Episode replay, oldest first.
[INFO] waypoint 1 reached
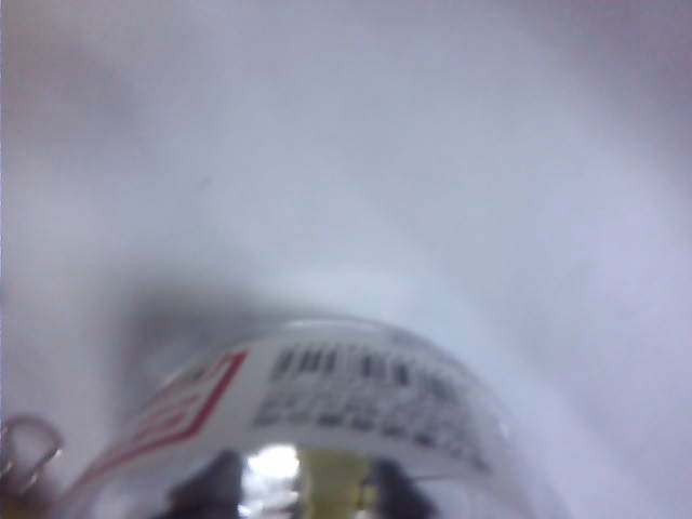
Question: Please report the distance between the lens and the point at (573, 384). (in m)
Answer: 0.100m

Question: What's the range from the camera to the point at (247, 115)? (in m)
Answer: 0.089m

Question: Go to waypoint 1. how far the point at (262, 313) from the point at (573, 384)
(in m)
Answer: 0.064m

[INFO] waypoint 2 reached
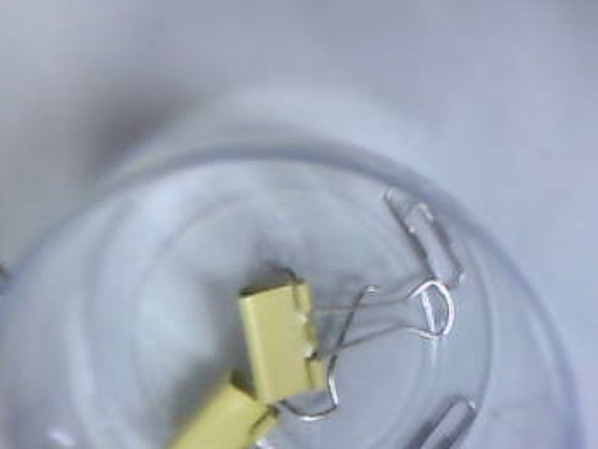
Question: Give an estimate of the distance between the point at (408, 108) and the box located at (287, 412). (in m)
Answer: 0.077m

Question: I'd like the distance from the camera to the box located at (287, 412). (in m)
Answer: 0.187m

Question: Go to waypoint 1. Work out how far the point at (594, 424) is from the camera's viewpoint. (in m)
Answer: 0.101m

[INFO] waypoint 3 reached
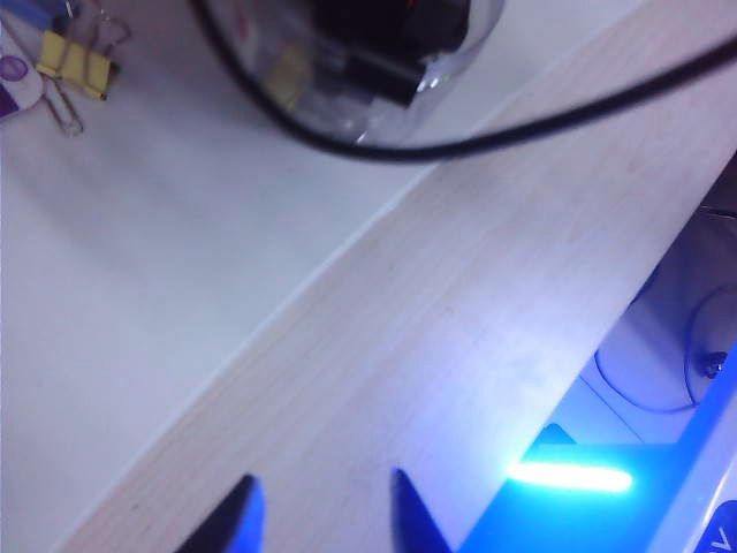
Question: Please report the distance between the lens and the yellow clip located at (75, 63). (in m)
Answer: 0.203m

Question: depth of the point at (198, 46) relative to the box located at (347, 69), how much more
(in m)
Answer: 0.115m

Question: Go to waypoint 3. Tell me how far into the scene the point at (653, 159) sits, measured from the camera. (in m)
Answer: 0.378m

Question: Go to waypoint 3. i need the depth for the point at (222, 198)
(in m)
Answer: 0.218m

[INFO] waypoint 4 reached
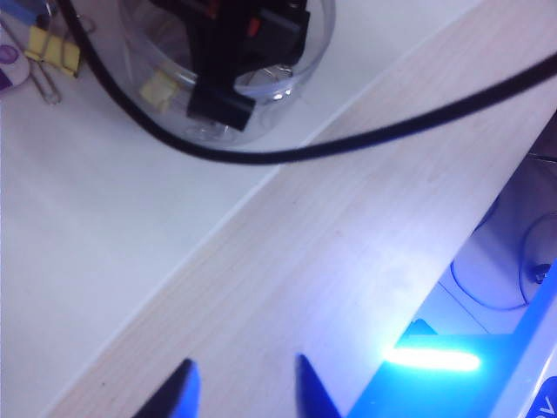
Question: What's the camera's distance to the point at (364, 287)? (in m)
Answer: 0.302m

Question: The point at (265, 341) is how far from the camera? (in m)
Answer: 0.273m

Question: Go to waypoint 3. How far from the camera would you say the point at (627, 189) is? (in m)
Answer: 0.364m

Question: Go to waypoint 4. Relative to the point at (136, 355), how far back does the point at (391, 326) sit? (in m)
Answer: 0.054m

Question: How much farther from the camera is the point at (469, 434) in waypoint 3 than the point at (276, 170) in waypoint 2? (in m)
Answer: 0.116m

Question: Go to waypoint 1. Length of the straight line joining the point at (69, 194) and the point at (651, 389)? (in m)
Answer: 0.120m

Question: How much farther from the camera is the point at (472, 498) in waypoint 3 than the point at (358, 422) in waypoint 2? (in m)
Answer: 0.101m

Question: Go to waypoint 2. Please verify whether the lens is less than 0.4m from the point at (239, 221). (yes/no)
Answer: yes

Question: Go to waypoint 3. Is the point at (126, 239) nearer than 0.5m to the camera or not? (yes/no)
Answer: yes

